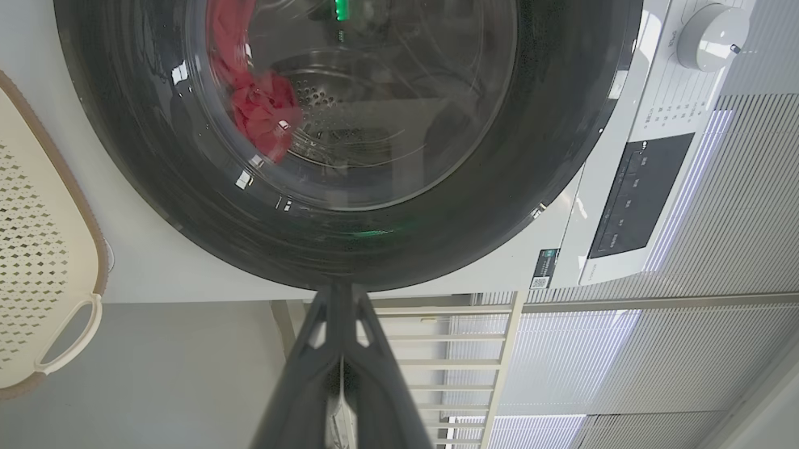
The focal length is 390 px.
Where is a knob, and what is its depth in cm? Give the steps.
Pixel: (715, 31)
Edges: (704, 71), (721, 4)
Apparent size = √((721 - 704)² + (71 - 4)²) = 69 px
True size ≈ 5.6 cm
Depth = focal length × true size / apparent size = 390 × 5.6 / 69 = 31.7 cm
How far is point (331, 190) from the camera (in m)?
0.468
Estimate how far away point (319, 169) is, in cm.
47.2
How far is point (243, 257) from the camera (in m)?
0.459
